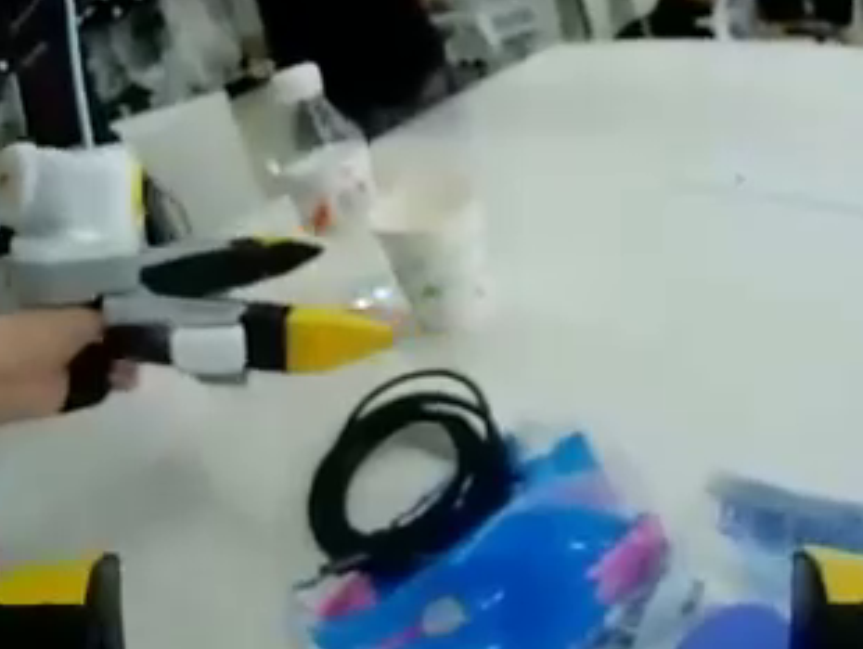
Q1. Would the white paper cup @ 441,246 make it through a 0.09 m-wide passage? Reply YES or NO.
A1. YES

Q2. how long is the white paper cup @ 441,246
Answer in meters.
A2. 0.101 m

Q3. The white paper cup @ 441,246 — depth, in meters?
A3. 0.339 m

